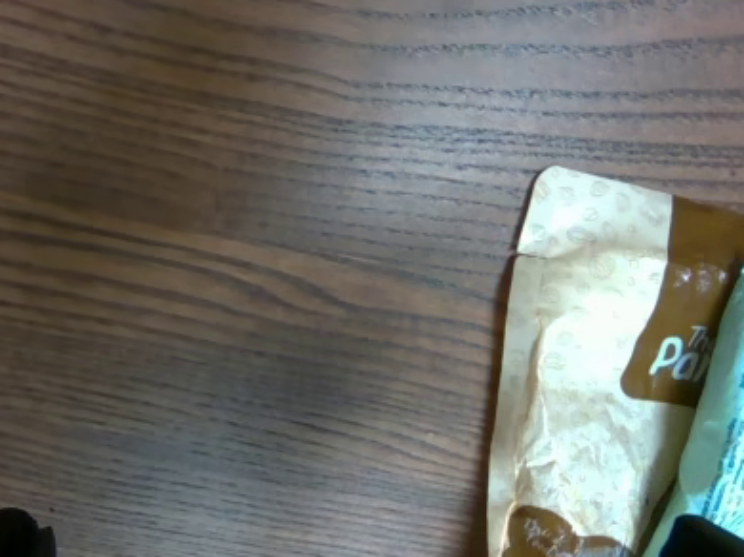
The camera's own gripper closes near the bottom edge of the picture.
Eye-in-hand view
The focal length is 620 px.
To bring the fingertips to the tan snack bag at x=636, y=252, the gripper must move 9.1 centimetres right, 1.0 centimetres up and 10.8 centimetres forward.
